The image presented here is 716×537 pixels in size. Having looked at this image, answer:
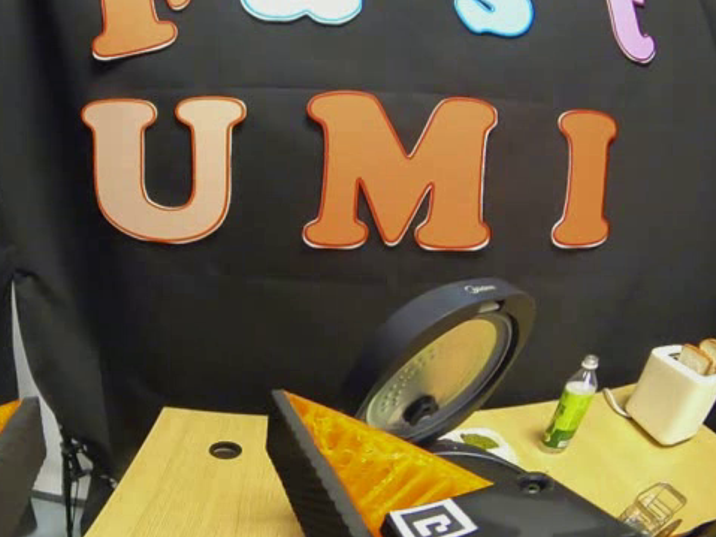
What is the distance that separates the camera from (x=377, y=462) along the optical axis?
121 mm

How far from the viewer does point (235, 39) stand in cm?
80.2

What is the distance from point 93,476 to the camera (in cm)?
119.1

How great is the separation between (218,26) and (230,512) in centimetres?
97.7

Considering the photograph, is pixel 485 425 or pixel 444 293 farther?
pixel 485 425

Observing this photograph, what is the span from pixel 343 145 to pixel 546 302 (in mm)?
602

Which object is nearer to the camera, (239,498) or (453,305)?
(453,305)

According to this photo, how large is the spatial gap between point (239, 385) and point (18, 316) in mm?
559

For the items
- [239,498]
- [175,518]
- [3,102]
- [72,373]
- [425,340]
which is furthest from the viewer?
[72,373]

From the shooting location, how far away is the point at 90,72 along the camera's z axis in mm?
777

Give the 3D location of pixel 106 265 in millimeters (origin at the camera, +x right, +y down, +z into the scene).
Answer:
(-550, 2, 951)

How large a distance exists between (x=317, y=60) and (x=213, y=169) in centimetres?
31.8

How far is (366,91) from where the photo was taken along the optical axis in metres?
0.862

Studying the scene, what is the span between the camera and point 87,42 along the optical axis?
0.752 m

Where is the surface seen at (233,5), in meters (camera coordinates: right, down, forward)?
(-0.200, -0.580, 0.784)

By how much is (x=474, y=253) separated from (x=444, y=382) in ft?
1.564

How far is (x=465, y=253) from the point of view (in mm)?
974

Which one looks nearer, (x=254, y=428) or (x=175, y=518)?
(x=175, y=518)

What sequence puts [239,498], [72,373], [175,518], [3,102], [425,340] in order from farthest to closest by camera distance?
1. [72,373]
2. [3,102]
3. [239,498]
4. [175,518]
5. [425,340]

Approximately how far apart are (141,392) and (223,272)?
46.2 centimetres

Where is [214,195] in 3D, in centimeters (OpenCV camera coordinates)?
(-27.4, -16.0, 87.8)

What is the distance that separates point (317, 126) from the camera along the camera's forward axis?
2.844 feet

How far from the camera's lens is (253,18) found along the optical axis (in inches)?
31.42
